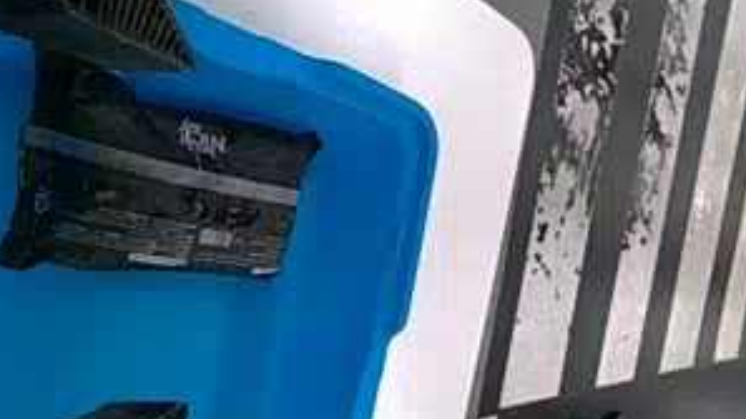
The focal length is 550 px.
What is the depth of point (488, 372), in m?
1.808
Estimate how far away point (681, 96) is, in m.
2.524
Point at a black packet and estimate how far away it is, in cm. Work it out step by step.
Position in the image: (159, 189)
Edges: (24, 159), (292, 218)
Apparent size = sqrt((292 - 24)^2 + (218 - 159)^2) = 274 px
Physical size: about 11.5 cm
Distance from the camera = focal length * physical size / apparent size = 550 * 11.5 / 274 = 23.1 cm
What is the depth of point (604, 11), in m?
1.948
